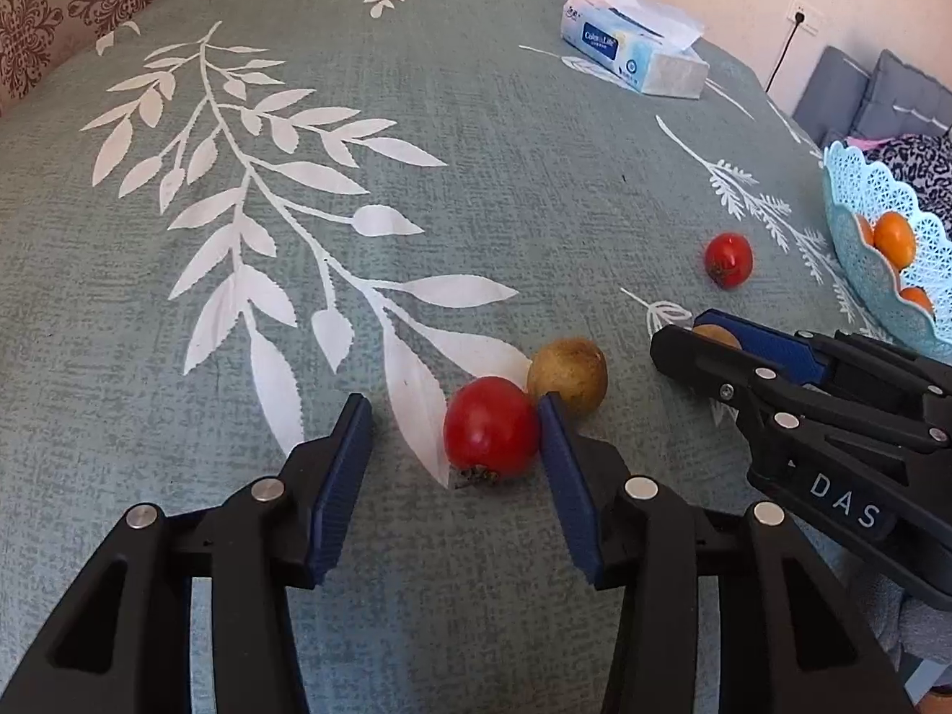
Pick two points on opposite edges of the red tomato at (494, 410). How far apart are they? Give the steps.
Real size: about 2.5 cm
Edge pixels: (485, 470), (500, 378)
Size in the image = sqrt((500 - 485)^2 + (470 - 378)^2) = 93 px
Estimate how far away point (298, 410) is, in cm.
12.4
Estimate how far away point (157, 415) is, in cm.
11.0
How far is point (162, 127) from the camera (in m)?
0.19
